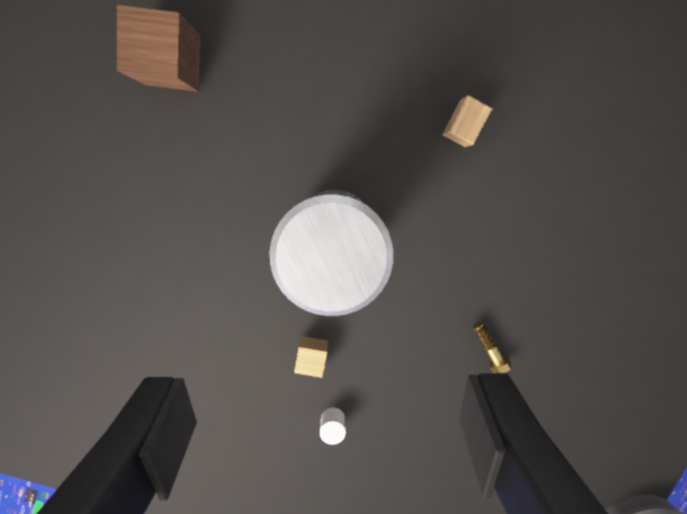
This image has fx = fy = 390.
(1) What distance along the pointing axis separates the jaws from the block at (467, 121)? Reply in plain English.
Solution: The along-axis distance from the fingertips to the block at (467, 121) works out to 222 millimeters.
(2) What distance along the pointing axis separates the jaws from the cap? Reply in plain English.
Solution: The along-axis distance from the fingertips to the cap works out to 140 millimeters.
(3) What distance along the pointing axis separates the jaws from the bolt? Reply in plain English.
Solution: The along-axis distance from the fingertips to the bolt works out to 171 millimeters.
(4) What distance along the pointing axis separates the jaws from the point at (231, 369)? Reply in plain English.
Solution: The along-axis distance from the fingertips to the point at (231, 369) works out to 174 millimeters.
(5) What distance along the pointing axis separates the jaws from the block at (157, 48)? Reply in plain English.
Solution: The along-axis distance from the fingertips to the block at (157, 48) works out to 216 millimeters.
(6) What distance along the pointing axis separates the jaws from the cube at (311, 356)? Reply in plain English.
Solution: The along-axis distance from the fingertips to the cube at (311, 356) works out to 159 millimeters.
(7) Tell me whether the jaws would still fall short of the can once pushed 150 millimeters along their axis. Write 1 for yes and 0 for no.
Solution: 0
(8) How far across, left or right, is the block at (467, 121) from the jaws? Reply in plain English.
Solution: The horizontal offset in the image from the tool tip to the block at (467, 121) is 97 millimeters right.
